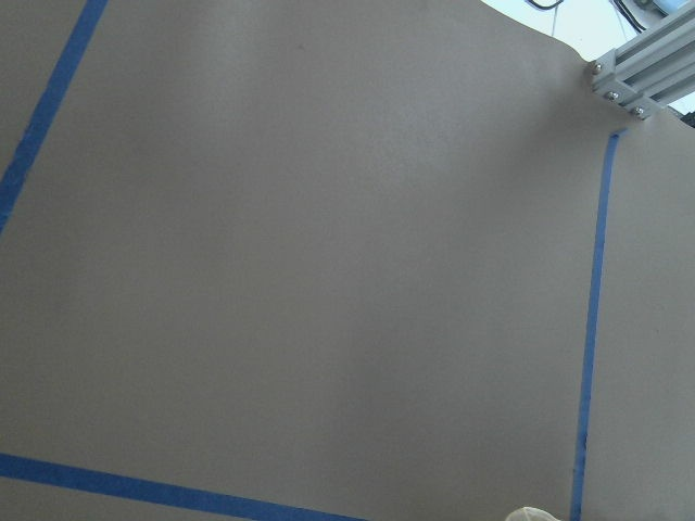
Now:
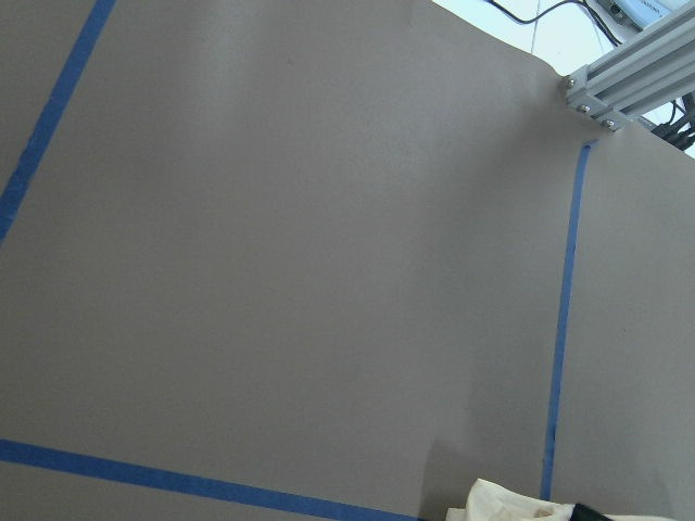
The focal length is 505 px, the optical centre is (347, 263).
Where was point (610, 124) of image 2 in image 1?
[640, 112]
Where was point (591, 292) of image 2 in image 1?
[621, 290]
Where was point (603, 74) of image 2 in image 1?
[631, 58]
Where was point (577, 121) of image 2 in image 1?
[604, 108]
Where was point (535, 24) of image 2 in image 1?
[555, 10]
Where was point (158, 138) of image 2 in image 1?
[162, 129]
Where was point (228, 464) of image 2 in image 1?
[240, 476]
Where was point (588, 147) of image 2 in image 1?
[616, 136]
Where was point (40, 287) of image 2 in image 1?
[38, 289]
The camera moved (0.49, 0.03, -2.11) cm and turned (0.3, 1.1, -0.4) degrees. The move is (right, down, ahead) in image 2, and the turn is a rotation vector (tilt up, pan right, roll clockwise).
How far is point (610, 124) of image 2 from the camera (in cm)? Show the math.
In image 1: (640, 112)
Lens distortion: small
With the camera's turn undone = (640, 112) rotated by (-0.3, -1.1, 0.4) degrees = (628, 118)
Parallax in x = 628 - 610 = 18 px
Pixels from centre = 628 - 347 = 281 px
Depth = (focal length * move right - pixels from centre * move ahead) / parallax = (505 * 0.49 - 281 * (-2.11)) / 18 = (247.45 - (-592.91)) / 18 = 840.36 / 18 = 46.7 cm
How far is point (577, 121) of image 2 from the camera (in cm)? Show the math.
In image 1: (604, 108)
Lens distortion: small
With the camera's turn undone = (604, 108) rotated by (-0.3, -1.1, 0.4) degrees = (593, 114)
Parallax in x = 593 - 577 = 16 px
Pixels from centre = 593 - 347 = 246 px
Depth = (focal length * move right - pixels from centre * move ahead) / parallax = (505 * 0.49 - 246 * (-2.11)) / 16 = (247.45 - (-519.06)) / 16 = 766.51 / 16 = 47.9 cm
